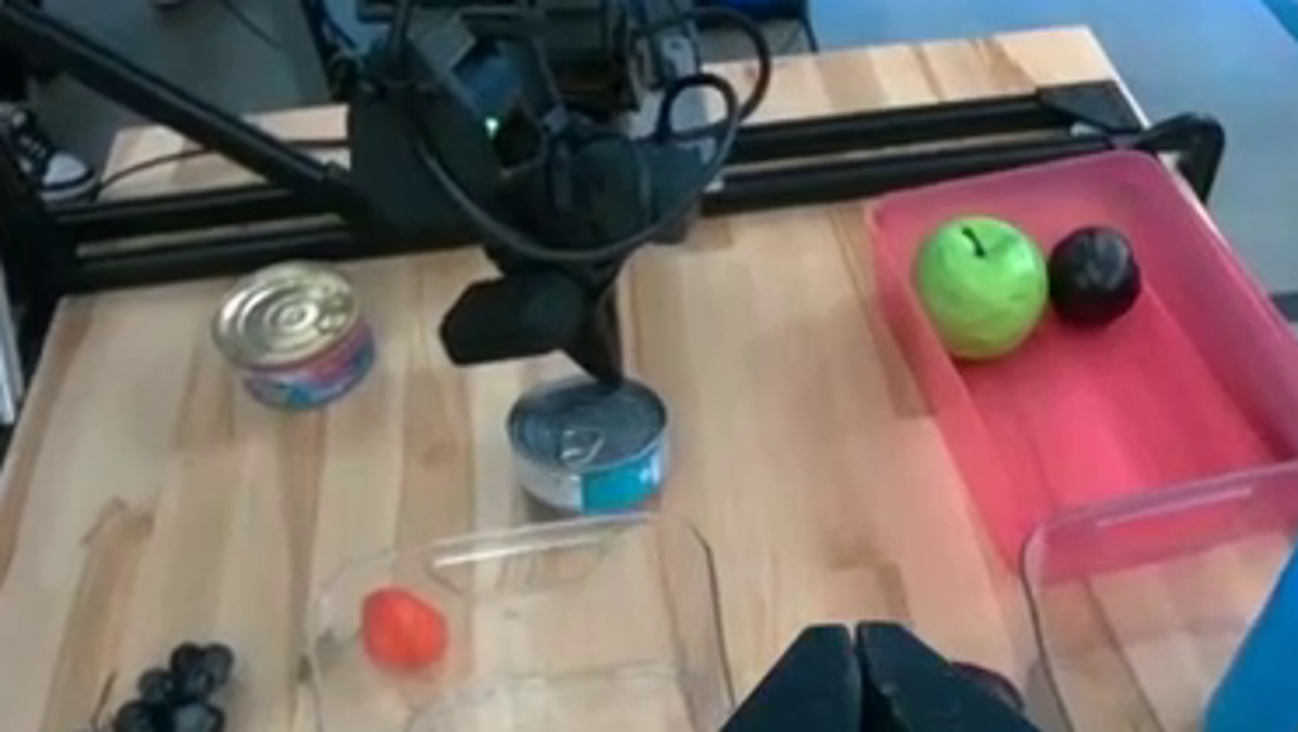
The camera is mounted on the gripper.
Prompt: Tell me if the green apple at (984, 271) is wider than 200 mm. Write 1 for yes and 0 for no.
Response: 0

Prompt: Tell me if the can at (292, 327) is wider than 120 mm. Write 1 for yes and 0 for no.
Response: 0

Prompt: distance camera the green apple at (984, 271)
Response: about 635 mm

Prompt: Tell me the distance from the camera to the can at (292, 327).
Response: about 656 mm

